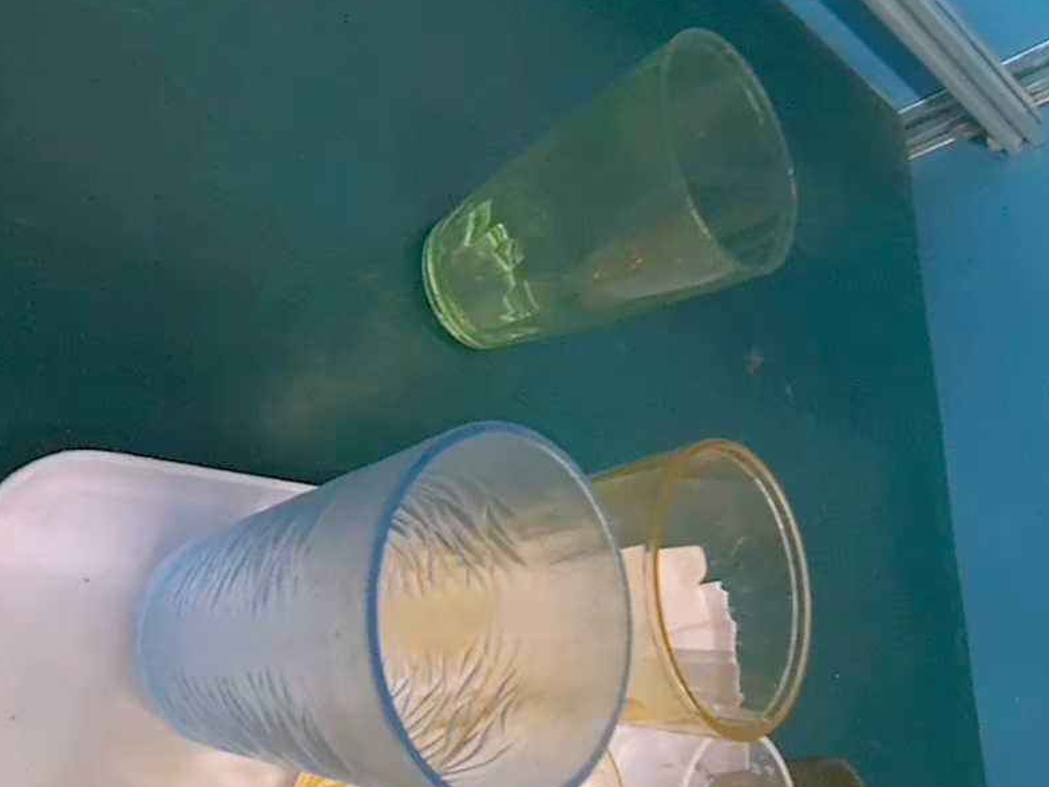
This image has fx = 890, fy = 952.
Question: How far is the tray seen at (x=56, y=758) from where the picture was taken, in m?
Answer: 0.259 m

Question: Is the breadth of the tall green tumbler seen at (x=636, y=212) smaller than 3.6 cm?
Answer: no

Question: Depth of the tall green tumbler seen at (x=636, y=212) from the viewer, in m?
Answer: 0.305 m

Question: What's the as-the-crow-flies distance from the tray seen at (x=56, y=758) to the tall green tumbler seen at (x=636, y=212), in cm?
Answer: 24.0 cm

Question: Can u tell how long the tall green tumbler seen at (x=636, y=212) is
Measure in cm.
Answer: 15.0 cm

